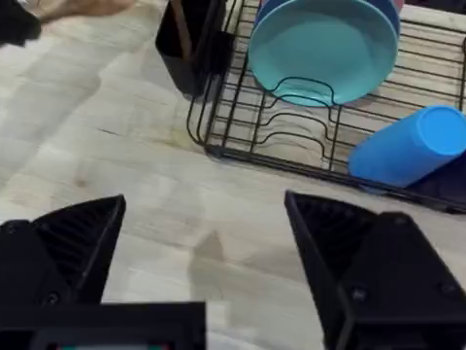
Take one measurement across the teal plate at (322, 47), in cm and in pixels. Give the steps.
Physical size ≈ 17.6 cm
Edge pixels: (249, 52), (396, 52)
Size in the image = 396 - 249 = 147 px
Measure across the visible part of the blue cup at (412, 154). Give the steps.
Physical size ≈ 6.4 cm
Edge pixels: (396, 123), (424, 175)
Size in the image = sqrt((424 - 396)^2 + (175 - 123)^2) = 59 px
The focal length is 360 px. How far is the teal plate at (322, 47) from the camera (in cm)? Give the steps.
Depth = focal length * physical size / size in the image = 360 * 17.6 / 147 = 43.1 cm
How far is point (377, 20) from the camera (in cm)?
39.5
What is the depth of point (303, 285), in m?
0.465
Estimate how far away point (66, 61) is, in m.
0.567
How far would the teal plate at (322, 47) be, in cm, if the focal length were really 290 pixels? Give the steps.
Depth = focal length * physical size / size in the image = 290 * 17.6 / 147 = 34.7 cm
